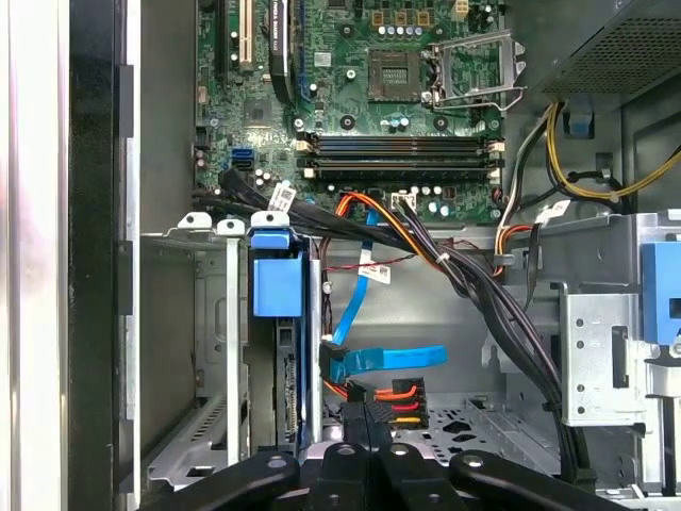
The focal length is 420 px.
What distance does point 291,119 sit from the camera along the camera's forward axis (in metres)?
0.33

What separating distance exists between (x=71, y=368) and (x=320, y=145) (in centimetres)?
22.4

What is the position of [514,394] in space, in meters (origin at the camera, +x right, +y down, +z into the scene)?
(0.136, 0.104, 0.324)

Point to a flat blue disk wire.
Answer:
(387,360)

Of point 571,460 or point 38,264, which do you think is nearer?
point 571,460

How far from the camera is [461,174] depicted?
316 millimetres

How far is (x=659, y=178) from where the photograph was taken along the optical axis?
0.999 ft

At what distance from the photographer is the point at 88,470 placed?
171mm

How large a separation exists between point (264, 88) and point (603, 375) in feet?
0.97

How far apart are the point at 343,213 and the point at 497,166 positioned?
125 millimetres

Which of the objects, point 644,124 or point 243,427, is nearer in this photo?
point 243,427

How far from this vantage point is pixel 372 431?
0.14 meters

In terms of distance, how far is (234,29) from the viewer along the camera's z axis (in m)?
0.33

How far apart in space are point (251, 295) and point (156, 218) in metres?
0.08

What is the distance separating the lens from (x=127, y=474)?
178 millimetres

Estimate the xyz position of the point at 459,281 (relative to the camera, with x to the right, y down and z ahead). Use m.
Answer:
(0.079, 0.014, 0.276)

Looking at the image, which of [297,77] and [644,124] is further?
[644,124]

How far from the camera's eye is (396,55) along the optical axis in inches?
13.22
